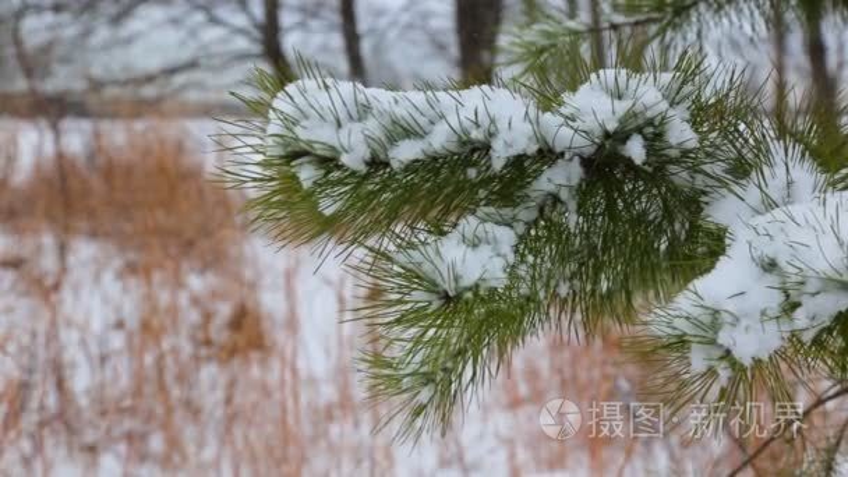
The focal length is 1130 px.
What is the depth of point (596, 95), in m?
0.968
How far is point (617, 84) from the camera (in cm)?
96.3
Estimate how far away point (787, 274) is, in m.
0.868
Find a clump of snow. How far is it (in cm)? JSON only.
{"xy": [472, 120], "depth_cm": 94.7}
